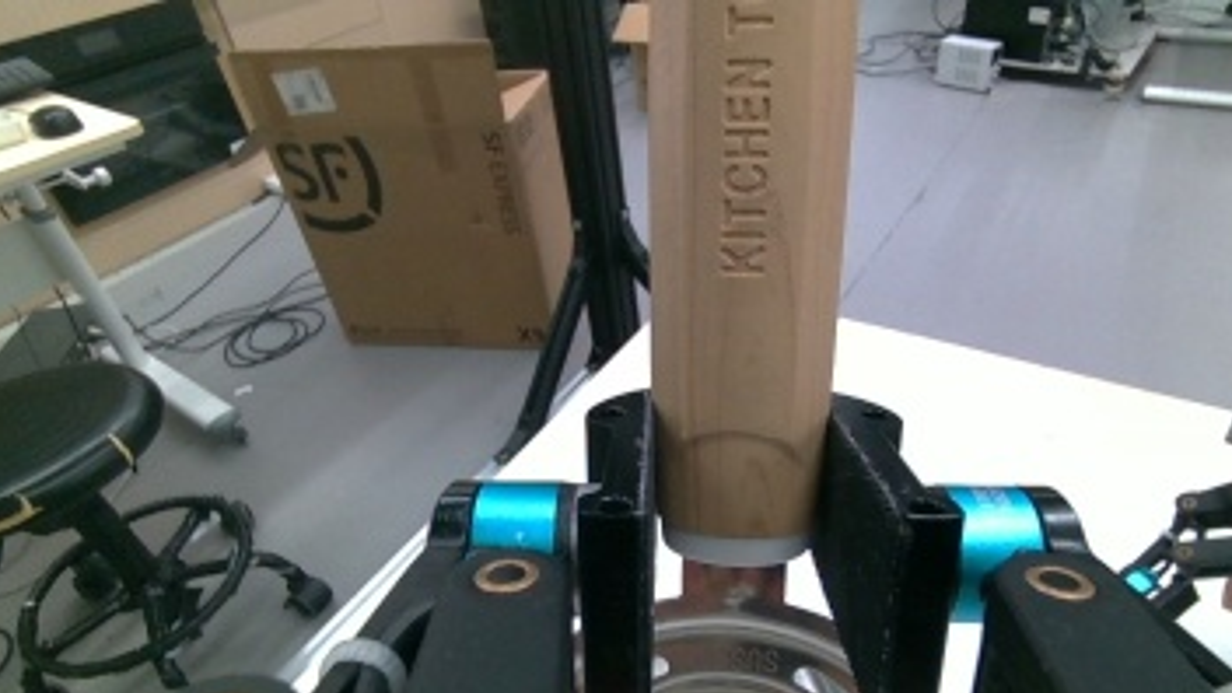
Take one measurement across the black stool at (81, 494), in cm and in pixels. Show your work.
Actual size ≈ 40.8 cm
Endpoints: (13, 380), (173, 648)
Size in the image = √((173 − 13)² + (648 − 380)²) = 312 px
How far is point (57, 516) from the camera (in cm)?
87.4
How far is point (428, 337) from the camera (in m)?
1.729
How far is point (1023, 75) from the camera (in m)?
2.776
